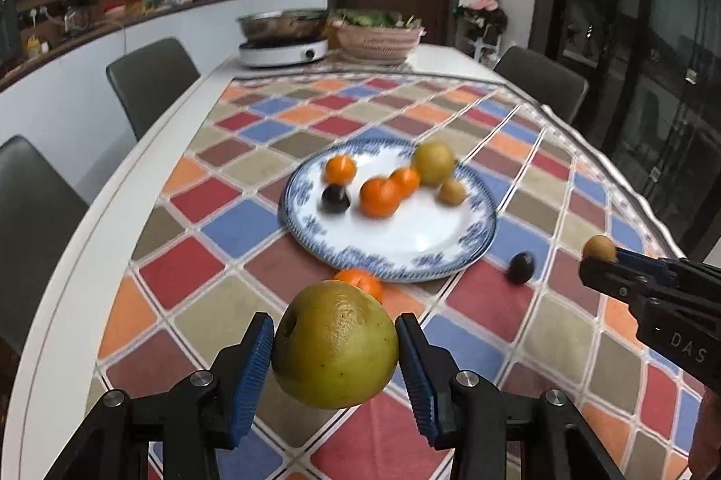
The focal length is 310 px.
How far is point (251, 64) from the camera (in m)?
0.700
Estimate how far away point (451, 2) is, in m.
1.670
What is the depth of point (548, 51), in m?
1.325
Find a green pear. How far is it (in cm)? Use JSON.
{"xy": [334, 344], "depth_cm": 8.7}
